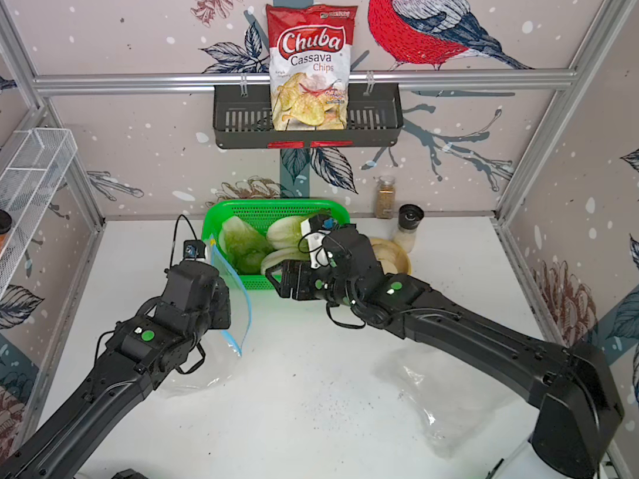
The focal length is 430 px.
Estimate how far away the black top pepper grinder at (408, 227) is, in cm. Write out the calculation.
Physical size ~ 12.6 cm
Endpoints: (406, 251), (411, 203)
Size in the image = sqrt((411 - 406)**2 + (251 - 203)**2) = 48 px
Distance from the camera = focal length * physical size / size in the image = 430 * 12.6 / 48 = 112.9 cm
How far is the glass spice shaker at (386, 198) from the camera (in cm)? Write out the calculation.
Physical size ~ 12.2 cm
Endpoints: (386, 176), (386, 220)
Size in the image = 220 - 176 = 44 px
Distance from the camera = focal length * physical size / size in the image = 430 * 12.2 / 44 = 119.2 cm
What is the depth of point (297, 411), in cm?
88.5
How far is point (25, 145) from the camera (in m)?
0.88
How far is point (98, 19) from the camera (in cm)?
88.4
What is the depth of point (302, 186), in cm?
123.0
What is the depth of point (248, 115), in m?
0.97
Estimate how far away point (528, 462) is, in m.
0.54
